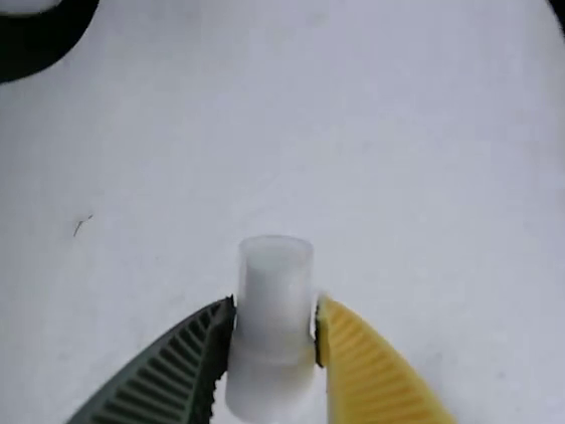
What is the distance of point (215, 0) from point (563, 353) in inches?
13.73

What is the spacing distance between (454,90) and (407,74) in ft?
0.12

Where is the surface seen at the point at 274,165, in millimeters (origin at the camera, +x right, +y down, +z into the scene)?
(-5, -29, 281)

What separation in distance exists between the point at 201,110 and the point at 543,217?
255mm

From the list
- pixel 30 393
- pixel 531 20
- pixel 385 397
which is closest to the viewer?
pixel 385 397

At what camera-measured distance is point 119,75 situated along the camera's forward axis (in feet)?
0.84

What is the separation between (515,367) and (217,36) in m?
0.31

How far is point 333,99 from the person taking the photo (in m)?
0.29

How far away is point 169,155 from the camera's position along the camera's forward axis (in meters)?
0.26

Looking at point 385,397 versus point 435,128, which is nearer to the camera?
point 385,397

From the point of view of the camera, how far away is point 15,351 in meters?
0.25

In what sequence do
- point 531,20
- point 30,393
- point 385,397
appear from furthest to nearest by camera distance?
point 531,20
point 30,393
point 385,397

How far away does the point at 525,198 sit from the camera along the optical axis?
328 millimetres

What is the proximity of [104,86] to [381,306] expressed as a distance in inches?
8.57

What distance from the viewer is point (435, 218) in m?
0.31

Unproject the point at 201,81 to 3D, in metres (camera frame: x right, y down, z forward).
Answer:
(-0.047, -0.076, 0.267)

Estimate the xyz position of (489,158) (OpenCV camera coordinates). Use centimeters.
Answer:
(14.5, -3.8, 32.0)

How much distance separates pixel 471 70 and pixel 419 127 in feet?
0.18

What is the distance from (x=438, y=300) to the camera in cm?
31.4

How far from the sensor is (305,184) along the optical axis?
0.29m

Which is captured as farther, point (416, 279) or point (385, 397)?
point (416, 279)

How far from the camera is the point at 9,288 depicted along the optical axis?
24.6cm

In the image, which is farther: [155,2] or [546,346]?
[546,346]
